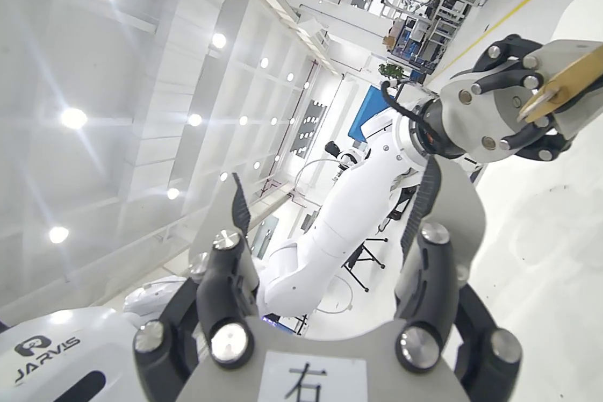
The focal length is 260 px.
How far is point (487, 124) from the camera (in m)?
0.219
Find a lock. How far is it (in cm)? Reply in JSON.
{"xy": [586, 70], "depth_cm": 15.3}
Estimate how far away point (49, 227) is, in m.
3.180
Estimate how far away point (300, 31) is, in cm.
594.5
